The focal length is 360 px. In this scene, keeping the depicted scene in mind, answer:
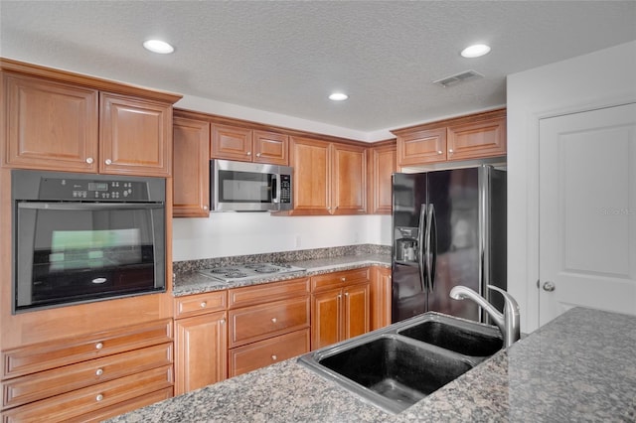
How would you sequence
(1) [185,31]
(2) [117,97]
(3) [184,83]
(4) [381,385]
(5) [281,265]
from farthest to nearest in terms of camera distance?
(5) [281,265], (3) [184,83], (2) [117,97], (1) [185,31], (4) [381,385]

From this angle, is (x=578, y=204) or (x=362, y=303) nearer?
(x=578, y=204)

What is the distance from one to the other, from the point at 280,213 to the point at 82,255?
1.79 metres

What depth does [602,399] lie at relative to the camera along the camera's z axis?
2.69 ft

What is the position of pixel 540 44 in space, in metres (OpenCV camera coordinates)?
(1.26, -0.95, 2.04)

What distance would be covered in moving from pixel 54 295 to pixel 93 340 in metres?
0.36

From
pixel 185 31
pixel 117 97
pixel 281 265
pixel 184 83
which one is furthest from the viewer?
pixel 281 265

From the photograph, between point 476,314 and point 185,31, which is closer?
point 185,31

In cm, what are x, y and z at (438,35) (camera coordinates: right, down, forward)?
(65, -95, 193)

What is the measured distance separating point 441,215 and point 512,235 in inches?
24.4

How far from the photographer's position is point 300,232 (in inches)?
155

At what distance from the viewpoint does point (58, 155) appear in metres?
2.07

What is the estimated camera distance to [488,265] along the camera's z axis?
2.75 m

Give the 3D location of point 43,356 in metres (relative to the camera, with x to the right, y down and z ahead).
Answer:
(-1.54, 0.81, 2.02)

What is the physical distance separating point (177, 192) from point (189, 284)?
71cm

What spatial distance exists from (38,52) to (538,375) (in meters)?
2.92

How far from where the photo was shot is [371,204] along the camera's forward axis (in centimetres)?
416

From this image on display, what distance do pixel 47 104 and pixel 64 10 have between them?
1.94 feet

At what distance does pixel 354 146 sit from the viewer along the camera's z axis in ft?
13.2

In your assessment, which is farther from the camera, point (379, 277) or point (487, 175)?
point (379, 277)

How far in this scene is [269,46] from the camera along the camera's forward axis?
2074mm

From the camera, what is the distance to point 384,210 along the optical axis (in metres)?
4.02

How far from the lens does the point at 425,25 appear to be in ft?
6.02
